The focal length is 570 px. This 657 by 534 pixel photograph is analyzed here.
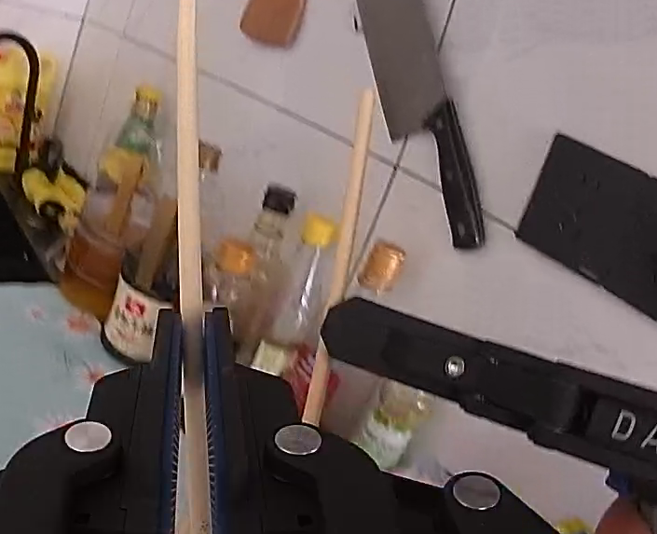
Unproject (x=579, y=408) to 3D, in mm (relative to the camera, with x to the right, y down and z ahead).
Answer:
(56, 32, 116)

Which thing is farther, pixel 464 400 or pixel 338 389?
pixel 338 389

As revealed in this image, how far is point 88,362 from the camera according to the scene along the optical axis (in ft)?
1.924

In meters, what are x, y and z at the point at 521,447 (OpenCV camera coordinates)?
(0.166, 0.152, 0.449)

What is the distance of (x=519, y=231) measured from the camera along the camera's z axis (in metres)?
0.444

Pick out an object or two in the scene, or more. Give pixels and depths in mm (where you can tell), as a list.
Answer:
- black tap (31, 99): 844 mm
- cleaver (409, 63): 495 mm
- chopstick (187, 138)

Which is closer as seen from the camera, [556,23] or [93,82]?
[556,23]

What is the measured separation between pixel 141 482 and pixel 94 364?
567 millimetres

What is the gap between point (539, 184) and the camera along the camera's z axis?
431 mm

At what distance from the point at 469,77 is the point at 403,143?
88mm

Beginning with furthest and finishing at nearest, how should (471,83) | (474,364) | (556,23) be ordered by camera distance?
(471,83)
(556,23)
(474,364)

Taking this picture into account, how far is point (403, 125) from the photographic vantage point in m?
0.512

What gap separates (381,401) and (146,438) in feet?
1.346

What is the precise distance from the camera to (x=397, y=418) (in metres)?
0.466

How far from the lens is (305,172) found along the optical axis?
602mm

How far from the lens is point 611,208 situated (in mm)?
393

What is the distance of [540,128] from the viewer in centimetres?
43.2

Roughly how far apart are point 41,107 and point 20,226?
0.985 ft
